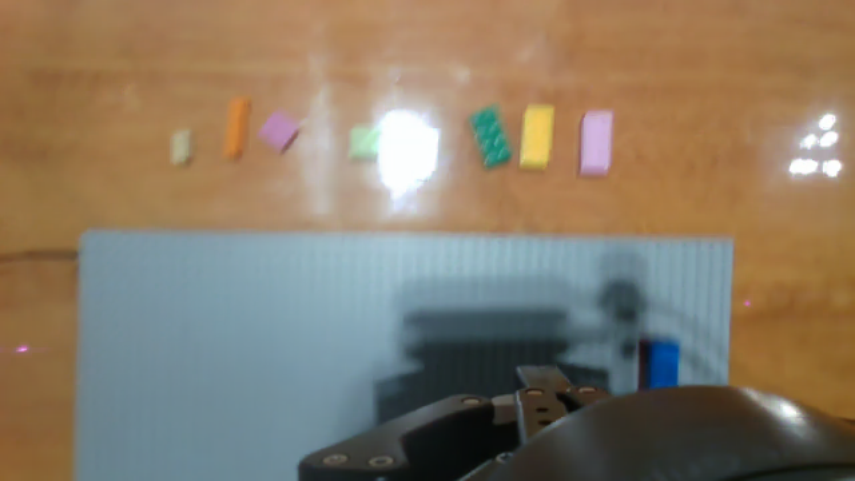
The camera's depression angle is 88°.
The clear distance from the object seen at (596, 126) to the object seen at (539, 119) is 1.5 centimeters.
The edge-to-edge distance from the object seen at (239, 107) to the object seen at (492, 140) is 12.8 centimeters.
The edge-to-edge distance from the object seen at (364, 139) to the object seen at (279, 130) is 3.0 centimeters.
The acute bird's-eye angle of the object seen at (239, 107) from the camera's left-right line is 85°.
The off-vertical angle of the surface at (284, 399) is 89°.
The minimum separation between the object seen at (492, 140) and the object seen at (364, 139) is 5.3 centimeters.
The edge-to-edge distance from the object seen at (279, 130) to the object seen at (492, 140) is 10.0 centimeters.
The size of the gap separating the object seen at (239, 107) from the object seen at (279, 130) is 1.1 centimeters.
